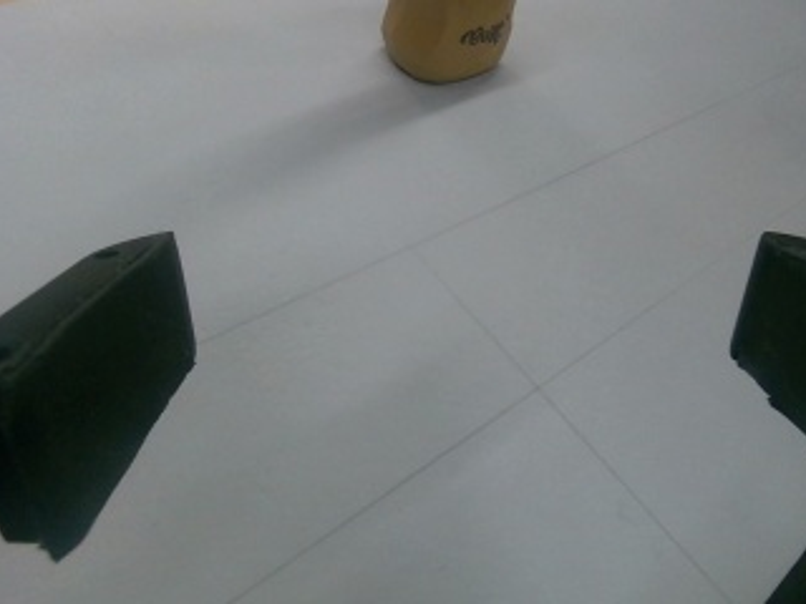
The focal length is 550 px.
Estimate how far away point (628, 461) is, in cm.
21.6
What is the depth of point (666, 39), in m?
0.44
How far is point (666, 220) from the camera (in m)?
0.31
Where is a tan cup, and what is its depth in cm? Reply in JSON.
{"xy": [449, 39], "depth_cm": 33.1}
